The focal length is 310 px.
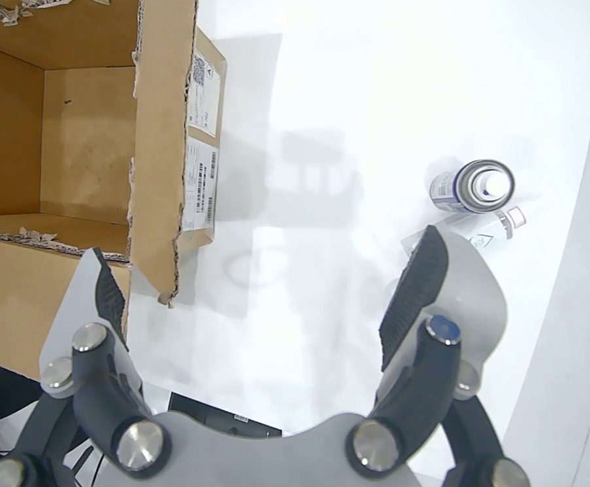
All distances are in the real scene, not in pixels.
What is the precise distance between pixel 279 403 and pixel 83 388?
0.40 m

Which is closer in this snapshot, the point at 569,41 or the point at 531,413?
the point at 569,41

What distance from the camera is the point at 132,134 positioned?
0.41 m

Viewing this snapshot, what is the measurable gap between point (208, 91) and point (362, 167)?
0.632 feet

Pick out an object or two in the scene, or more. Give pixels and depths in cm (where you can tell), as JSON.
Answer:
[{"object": "small clear bottle", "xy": [508, 217]}, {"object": "spray can", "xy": [479, 187], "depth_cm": 25.5}]

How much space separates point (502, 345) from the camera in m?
0.37

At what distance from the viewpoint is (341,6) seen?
33.9 centimetres

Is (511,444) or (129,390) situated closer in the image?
(129,390)

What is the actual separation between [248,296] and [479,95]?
0.35 meters

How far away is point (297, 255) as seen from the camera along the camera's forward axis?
1.292 feet

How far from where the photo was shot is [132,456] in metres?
0.06

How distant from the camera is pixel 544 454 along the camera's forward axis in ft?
2.95

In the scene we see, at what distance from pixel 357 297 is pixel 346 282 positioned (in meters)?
0.02

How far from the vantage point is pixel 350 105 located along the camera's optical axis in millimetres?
356

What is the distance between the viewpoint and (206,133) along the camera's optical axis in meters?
0.34

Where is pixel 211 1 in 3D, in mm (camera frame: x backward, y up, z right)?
(-364, 307, -108)

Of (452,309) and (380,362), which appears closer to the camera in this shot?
(452,309)

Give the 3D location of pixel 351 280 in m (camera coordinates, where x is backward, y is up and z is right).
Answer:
(-0.386, -0.046, 0.063)
